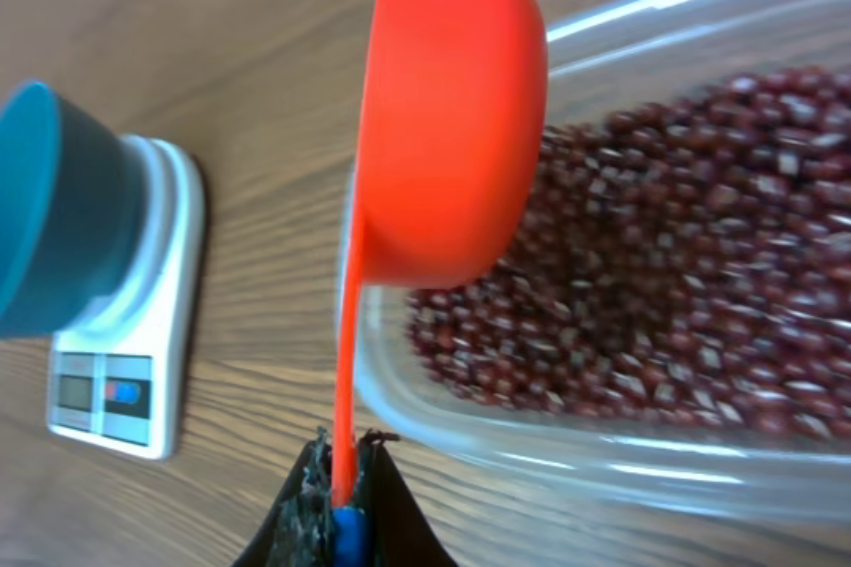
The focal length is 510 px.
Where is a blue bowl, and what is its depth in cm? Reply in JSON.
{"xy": [44, 232], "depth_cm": 26.5}
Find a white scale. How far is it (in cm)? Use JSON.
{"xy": [116, 378], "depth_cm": 34.3}
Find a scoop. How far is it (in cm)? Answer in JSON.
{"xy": [452, 114], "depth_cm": 8.8}
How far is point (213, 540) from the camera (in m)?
0.280
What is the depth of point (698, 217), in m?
0.146
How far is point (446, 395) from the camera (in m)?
0.165
